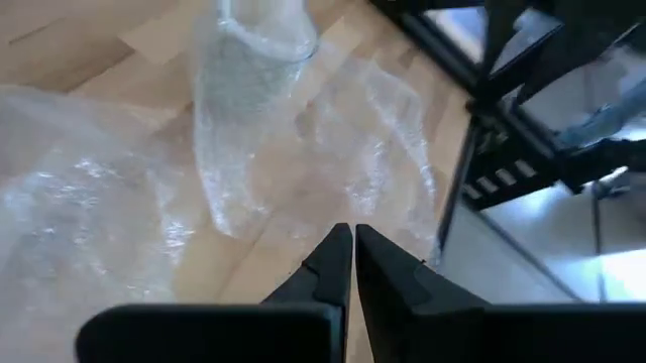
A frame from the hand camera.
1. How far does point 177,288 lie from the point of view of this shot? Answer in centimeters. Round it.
about 25 centimetres
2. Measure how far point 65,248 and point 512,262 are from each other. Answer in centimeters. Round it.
about 190 centimetres
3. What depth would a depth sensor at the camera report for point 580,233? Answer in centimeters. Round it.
about 216 centimetres
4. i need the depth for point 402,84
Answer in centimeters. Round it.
about 50 centimetres
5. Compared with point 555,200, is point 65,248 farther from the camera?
no
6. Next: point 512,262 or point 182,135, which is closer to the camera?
point 182,135
